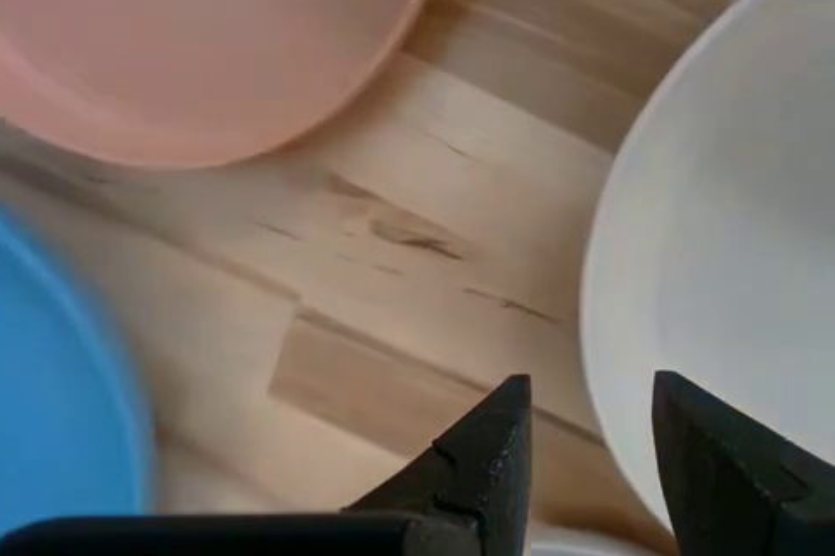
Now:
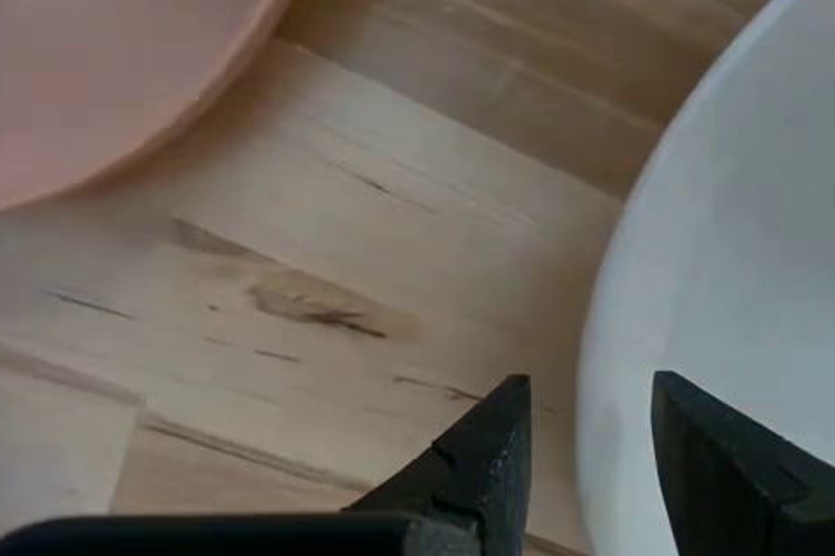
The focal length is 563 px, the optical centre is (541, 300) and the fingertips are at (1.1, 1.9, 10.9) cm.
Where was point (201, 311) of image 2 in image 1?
[341, 236]
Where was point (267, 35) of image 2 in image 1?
[395, 49]
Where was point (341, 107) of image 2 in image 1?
[439, 96]
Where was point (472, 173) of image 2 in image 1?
[526, 143]
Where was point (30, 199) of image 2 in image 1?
[245, 156]
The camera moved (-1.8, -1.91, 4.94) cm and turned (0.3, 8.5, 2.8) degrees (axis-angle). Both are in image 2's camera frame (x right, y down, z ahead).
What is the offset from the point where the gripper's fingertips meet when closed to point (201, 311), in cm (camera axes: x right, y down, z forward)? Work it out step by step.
Same point in image 1: (341, 236)
Lens distortion: small
Corrected for the turn = (341, 236) rotated by (-0.3, -8.5, -2.8) degrees = (238, 247)
Shift in y = 247 - 311 = -64 px
Pixels from centre = 247 - 300 = -53 px
Depth = (focal length * move down - pixels from centre * move ahead) / shift = (563 * (-1.91) - (-53) * 4.94) / (-64) = (-1075.33 - (-261.82)) / (-64) = -813.51 / (-64) = 12.7 cm
Right of the camera = (x - centre x) * depth / focal length = (201 - 541) * 12.7 / 563 = -7.7 cm
Down from the camera = (y - centre y) * depth / focal length = (311 - 300) * 12.7 / 563 = 0.2 cm
From the fingertips = (right, down, depth) - fingertips = (-7.7, 0.2, 12.7) - (1.1, 1.9, 10.9) = (-8.8, -1.7, 1.8) cm
If I closed now, would that point be between the fingertips? no
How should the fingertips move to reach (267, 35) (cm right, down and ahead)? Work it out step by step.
Same point in image 1: (395, 49)
Lens distortion: small
Corrected for the turn = (395, 49) rotated by (-0.3, -8.5, -2.8) degrees = (289, 49)
Shift in x = 289 - 267 = 22 px
Pixels from centre = 289 - 541 = -252 px
Depth = (focal length * move right - pixels from centre * move ahead) / shift = (563 * (-1.8) - (-252) * 4.94) / 22 = (-1013.4 - (-1244.88)) / 22 = 231.48 / 22 = 10.5 cm
Right of the camera = (x - centre x) * depth / focal length = (267 - 541) * 10.5 / 563 = -5.1 cm
Down from the camera = (y - centre y) * depth / focal length = (35 - 300) * 10.5 / 563 = -4.9 cm
From the fingertips = (right, down, depth) - fingertips = (-5.1, -4.9, 10.5) - (1.1, 1.9, 10.9) = (-6.2, -6.8, -0.4) cm
If I closed now, would that point be between the fingertips? no
